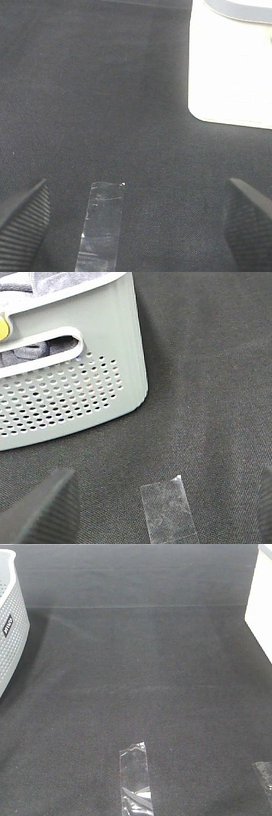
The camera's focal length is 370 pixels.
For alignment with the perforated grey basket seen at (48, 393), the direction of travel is left.
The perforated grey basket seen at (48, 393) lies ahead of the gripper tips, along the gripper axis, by 0.253 metres.
